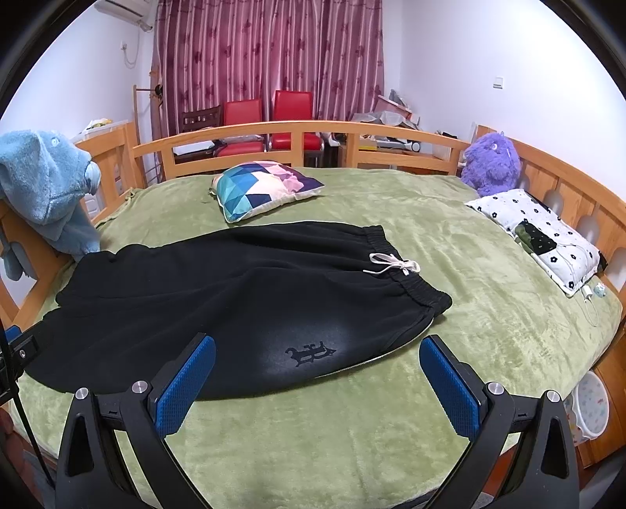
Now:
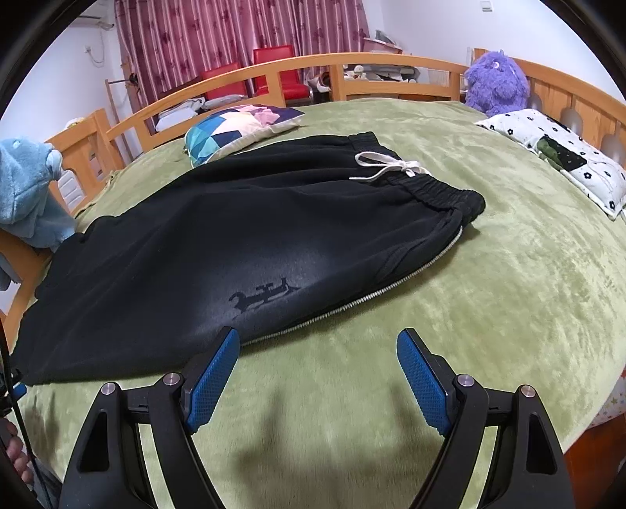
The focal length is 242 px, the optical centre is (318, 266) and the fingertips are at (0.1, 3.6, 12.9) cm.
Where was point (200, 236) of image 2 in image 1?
[258, 302]
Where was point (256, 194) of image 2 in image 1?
[299, 276]
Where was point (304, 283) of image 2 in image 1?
[336, 347]
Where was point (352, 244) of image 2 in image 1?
[365, 324]
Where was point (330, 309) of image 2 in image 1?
[351, 365]
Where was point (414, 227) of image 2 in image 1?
[405, 317]
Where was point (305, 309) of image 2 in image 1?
[340, 366]
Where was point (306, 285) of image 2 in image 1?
[339, 349]
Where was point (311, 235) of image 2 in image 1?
[338, 314]
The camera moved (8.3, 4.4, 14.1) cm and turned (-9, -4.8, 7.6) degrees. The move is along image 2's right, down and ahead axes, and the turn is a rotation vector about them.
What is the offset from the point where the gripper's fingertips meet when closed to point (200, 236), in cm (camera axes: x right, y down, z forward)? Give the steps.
Same point in image 1: (258, 302)
Lens distortion: too large to triangulate
Estimated depth ≈ 27.5 cm
Right of the camera ≈ -14.6 cm
Down from the camera ≈ -3.8 cm
Offset = (right, down, depth) − fingertips = (-14.6, -3.8, 27.5) − (0.1, 3.6, 12.9) = (-14.7, -7.4, 14.6) cm
Between the fingers? no
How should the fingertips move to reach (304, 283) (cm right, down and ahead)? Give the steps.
Same point in image 1: (336, 347)
Lens distortion: small
Corrected for the turn = (336, 347) rotated by (9, 4.8, -7.6) degrees = (363, 303)
Shift in x = 363 − 304 = 59 px
Pixels from centre = 363 − 318 = 45 px
Depth = (focal length × move right − pixels from centre × move ahead) ÷ shift = (242 × 8.3 − 45 × 14.1) ÷ 59 = (2008.6 − 634.5) ÷ 59 = 1374.1 ÷ 59 = 23.3 cm
Right of the camera = (x − centre x) × depth ÷ focal length = (304 − 318) × 23.3 ÷ 242 = -1.3 cm
Down from the camera = (y − centre y) × depth ÷ focal length = (283 − 266) × 23.3 ÷ 242 = 1.6 cm
Offset = (right, down, depth) − fingertips = (-1.3, 1.6, 23.3) − (0.1, 3.6, 12.9) = (-1.4, -2.0, 10.4) cm
Between the fingers? no
